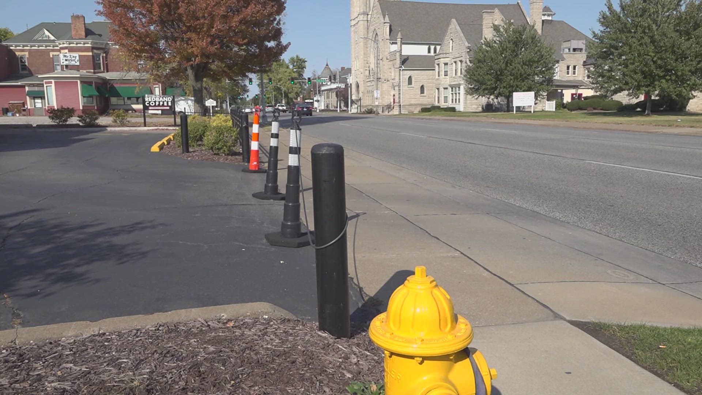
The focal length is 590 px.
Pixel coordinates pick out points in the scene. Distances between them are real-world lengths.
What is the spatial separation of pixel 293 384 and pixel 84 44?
60280 mm

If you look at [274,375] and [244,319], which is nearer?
[274,375]

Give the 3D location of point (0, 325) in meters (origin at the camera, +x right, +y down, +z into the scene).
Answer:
(-2.32, 0.85, 3.89)

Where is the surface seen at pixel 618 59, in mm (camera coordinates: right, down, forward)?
(17288, -8934, 38062)

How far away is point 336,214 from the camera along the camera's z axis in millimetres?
3455

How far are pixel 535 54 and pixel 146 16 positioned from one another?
36.3 m

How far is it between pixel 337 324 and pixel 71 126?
2787 centimetres

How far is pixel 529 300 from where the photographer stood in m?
4.55

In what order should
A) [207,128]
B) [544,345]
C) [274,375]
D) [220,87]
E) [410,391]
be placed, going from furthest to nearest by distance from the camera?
[220,87] > [207,128] > [544,345] > [274,375] > [410,391]

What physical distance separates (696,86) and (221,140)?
1325 inches

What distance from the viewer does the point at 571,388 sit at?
318 centimetres

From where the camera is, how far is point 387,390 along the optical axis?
2520 mm

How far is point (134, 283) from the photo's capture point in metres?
4.78

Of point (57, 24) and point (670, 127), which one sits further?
point (57, 24)

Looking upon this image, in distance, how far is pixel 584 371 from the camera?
3.35m

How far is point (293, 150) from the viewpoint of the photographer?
593cm

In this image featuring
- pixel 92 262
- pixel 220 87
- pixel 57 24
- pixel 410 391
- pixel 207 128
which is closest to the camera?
pixel 410 391

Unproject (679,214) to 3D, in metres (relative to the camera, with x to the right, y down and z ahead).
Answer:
(4.37, 0.23, 7.83)

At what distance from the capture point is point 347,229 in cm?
698

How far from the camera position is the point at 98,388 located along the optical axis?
2.90 m

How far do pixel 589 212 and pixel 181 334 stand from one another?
640cm

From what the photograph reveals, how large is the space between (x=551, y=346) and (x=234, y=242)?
11.5ft

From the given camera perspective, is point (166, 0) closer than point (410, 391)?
No
